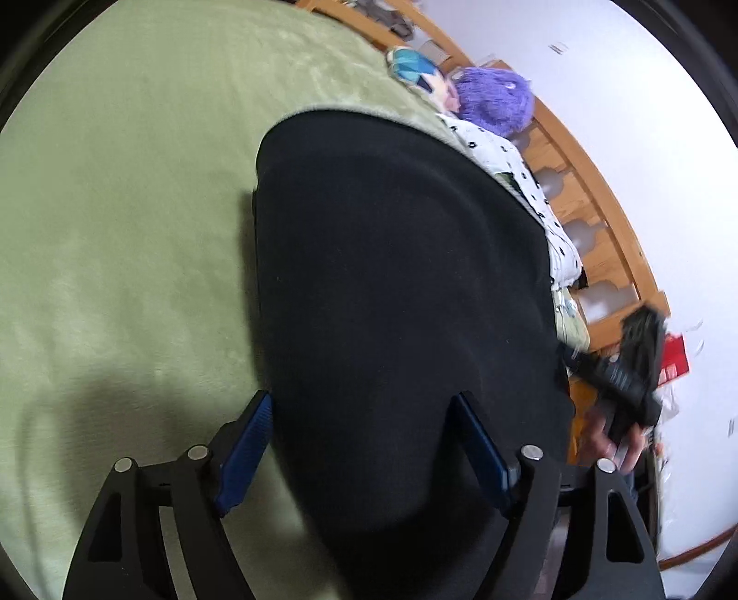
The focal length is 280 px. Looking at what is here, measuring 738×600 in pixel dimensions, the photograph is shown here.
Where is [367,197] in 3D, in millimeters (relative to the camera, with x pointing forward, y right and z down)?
(126, 1, -59)

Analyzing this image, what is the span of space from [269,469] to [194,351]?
0.209 feet

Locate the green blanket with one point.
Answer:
(116,231)

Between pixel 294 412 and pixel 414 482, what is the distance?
5.5 cm

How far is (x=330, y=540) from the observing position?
0.097m

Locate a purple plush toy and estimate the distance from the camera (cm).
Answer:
[496,99], 74.8 cm

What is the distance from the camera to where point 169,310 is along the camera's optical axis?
0.359ft

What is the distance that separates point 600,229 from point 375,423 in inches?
44.11

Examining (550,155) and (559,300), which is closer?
(559,300)

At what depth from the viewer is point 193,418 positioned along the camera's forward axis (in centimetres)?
10.1

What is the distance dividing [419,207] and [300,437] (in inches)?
4.84

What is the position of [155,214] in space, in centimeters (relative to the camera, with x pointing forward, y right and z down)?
(11.6, -11.4, -5.8)

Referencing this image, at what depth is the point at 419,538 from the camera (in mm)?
89

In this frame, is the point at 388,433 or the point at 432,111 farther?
the point at 432,111

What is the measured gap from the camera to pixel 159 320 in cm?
10.5

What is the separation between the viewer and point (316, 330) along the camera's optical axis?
0.110 metres

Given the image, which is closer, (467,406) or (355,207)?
(467,406)

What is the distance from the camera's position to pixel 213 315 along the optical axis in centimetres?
12.4

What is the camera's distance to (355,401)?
102 mm
